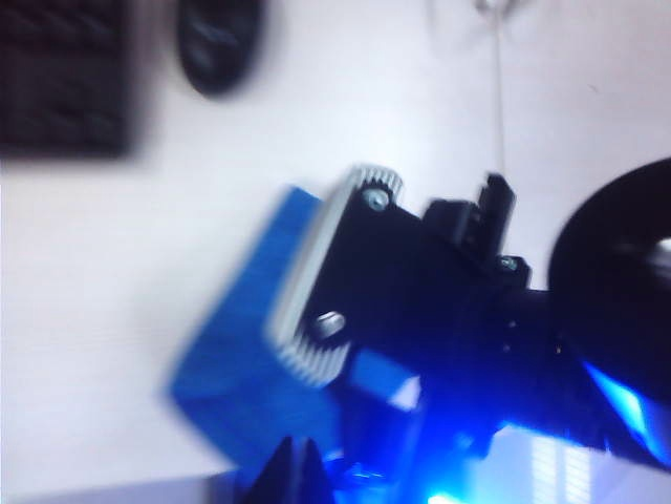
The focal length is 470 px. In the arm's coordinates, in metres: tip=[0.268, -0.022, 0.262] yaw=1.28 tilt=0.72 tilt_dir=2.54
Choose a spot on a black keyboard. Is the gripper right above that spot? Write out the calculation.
Black keyboard: pixel (64, 47)
Spot straight below the gripper: (235, 368)
Error right in the picture: about -0.113 m
Error up in the picture: about 0.184 m
Picture right, in the arm's axes = (cos(yaw), sin(yaw)) = (cos(1.28), sin(1.28)) = (0.287, 0.958)
Picture up, in the arm's axes = (-sin(yaw), cos(yaw)) = (-0.958, 0.287)
Move = error right * picture right + error up * picture up = -0.113 * (0.287, 0.958) + 0.184 * (-0.958, 0.287) = (-0.209, -0.055) m
New position = tip + move = (0.268, -0.022) + (-0.209, -0.055) = (0.059, -0.077) m
Distance to move = sqrt((-0.209)^2 + (-0.055)^2) = 0.216 m
Lined up (within 0.02 m)? 0.216 >= 0.02, so no
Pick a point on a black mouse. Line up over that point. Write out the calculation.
Black mouse: pixel (217, 30)
Spot straight below the gripper: (235, 368)
Error right in the picture: about -0.028 m
Error up in the picture: about 0.211 m
Picture right, in the arm's axes = (cos(yaw), sin(yaw)) = (cos(1.28), sin(1.28)) = (0.287, 0.958)
Picture up, in the arm's axes = (-sin(yaw), cos(yaw)) = (-0.958, 0.287)
Move = error right * picture right + error up * picture up = -0.028 * (0.287, 0.958) + 0.211 * (-0.958, 0.287) = (-0.210, 0.034) m
New position = tip + move = (0.268, -0.022) + (-0.210, 0.034) = (0.058, 0.012) m
Distance to move = sqrt((-0.210)^2 + 0.034^2) = 0.213 m
Lined up before moving (within 0.02 m)? 0.213 >= 0.02, so no
